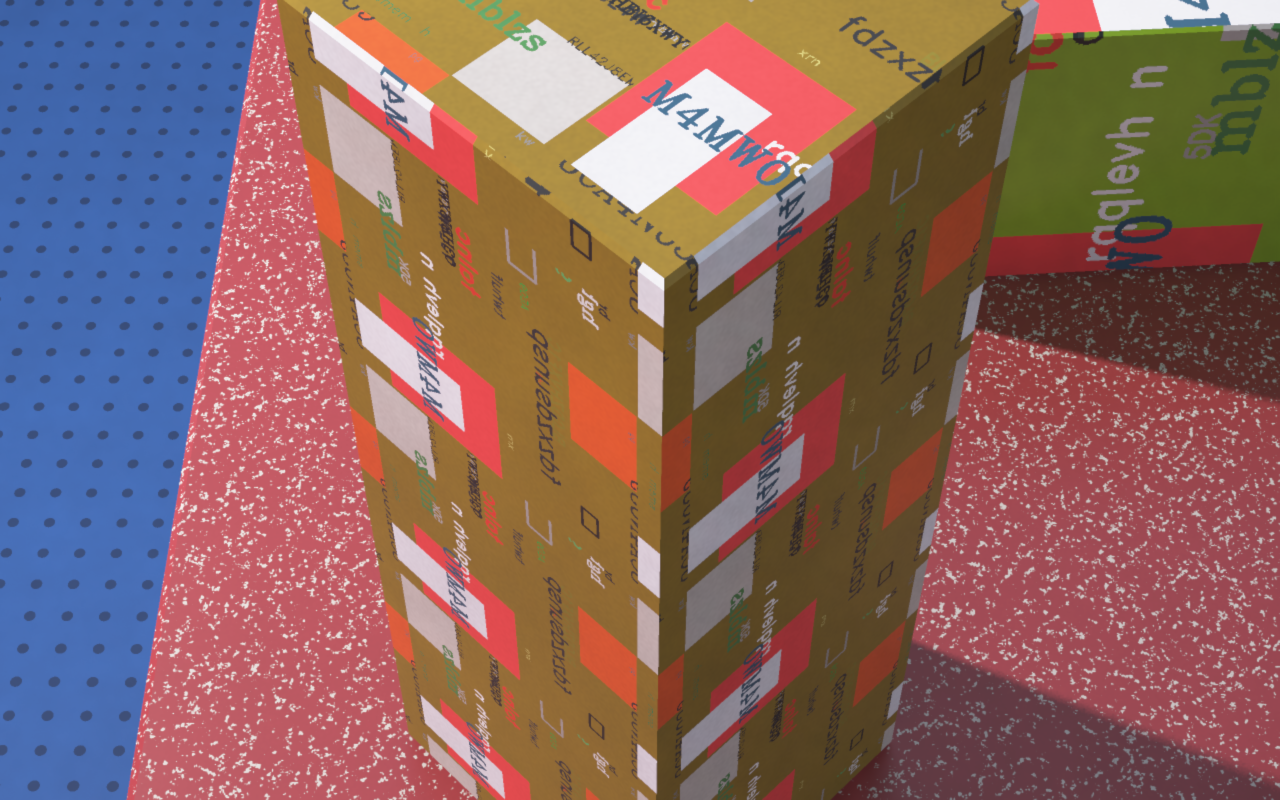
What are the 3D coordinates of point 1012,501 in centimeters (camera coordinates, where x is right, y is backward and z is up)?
(8.0, -45.0, -2.2)

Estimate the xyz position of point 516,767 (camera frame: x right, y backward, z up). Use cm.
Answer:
(-2.2, -37.6, -6.6)

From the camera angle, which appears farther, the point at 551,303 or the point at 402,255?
the point at 402,255

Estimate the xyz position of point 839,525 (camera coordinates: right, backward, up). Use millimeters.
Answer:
(30, -320, -19)

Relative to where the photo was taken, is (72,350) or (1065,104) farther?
(72,350)

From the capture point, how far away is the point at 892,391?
0.994 ft

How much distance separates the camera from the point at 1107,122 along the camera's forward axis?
45.0 centimetres

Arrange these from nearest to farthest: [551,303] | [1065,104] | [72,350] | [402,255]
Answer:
[551,303]
[402,255]
[1065,104]
[72,350]

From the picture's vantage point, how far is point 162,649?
0.428 m

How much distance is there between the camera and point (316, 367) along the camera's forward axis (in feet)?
1.550

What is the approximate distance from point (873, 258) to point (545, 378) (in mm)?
45

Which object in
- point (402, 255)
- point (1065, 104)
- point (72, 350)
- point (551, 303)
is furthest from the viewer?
point (72, 350)

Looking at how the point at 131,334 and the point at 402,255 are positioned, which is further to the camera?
the point at 131,334

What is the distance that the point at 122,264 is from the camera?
148.1 centimetres

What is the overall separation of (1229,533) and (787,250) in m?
0.227

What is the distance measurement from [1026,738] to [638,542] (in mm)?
164

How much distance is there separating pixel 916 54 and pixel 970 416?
0.217m

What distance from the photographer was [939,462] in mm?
337

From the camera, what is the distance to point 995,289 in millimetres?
486

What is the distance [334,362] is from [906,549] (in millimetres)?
170

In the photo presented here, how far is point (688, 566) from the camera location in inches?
11.24

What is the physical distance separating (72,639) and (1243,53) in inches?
39.63

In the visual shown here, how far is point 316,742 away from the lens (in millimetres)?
415
